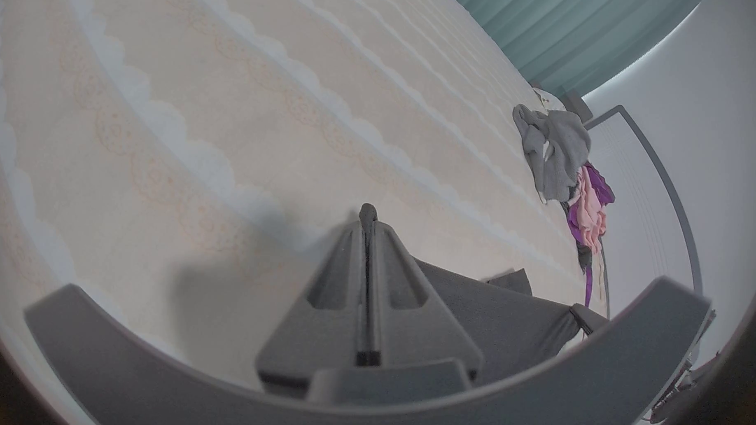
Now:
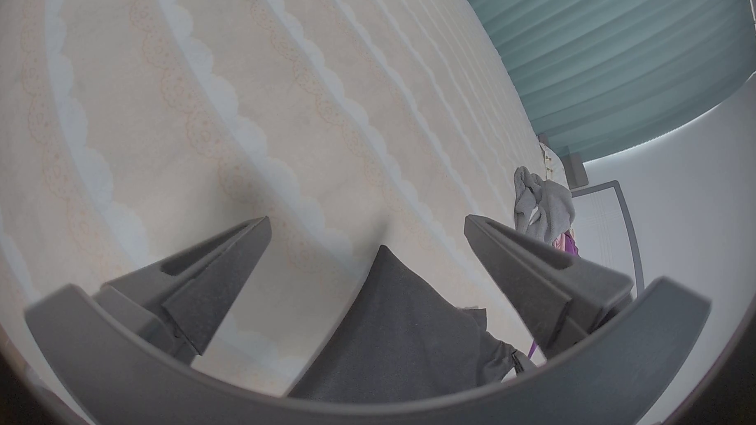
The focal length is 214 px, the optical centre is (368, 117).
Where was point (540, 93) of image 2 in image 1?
[520, 40]
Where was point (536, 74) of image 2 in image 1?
[510, 21]
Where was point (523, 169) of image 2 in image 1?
[521, 107]
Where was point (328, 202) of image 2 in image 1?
[231, 148]
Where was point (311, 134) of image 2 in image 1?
[204, 72]
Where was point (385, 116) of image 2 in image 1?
[314, 49]
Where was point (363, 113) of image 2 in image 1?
[281, 48]
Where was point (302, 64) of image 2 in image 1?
[199, 10]
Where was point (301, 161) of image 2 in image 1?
[191, 101]
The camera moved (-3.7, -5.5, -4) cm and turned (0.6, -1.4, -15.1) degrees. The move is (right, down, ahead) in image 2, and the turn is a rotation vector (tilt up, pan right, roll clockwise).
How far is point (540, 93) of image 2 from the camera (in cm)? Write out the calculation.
In image 1: (520, 40)
Lens distortion: too large to triangulate
Depth by eye ≈ 123.1 cm
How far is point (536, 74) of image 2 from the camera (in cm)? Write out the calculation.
In image 1: (510, 21)
Lens distortion: too large to triangulate
Depth by eye ≈ 118.9 cm
